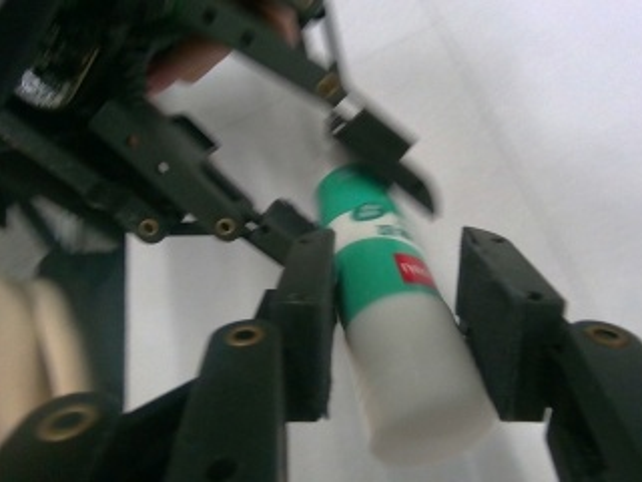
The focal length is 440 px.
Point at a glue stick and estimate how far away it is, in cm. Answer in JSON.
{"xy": [420, 386], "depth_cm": 7.4}
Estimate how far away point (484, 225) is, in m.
0.17
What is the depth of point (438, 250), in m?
0.17
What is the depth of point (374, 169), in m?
0.12
